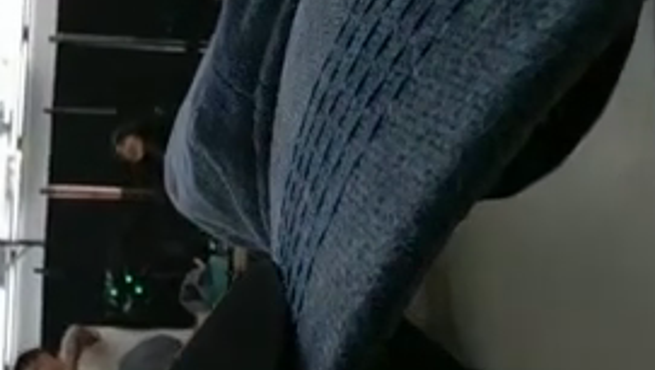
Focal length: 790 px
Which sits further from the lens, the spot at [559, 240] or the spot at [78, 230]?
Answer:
The spot at [78, 230].
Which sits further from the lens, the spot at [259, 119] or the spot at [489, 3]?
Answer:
The spot at [259, 119].
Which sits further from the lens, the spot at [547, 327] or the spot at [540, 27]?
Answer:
The spot at [547, 327].
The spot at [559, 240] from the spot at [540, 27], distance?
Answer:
Roughly 2.361 metres.
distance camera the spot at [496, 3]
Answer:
Roughly 0.081 metres.
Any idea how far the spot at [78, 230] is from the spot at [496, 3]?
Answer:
Roughly 3.706 metres.
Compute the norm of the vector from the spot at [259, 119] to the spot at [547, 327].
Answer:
Roughly 2.404 metres.
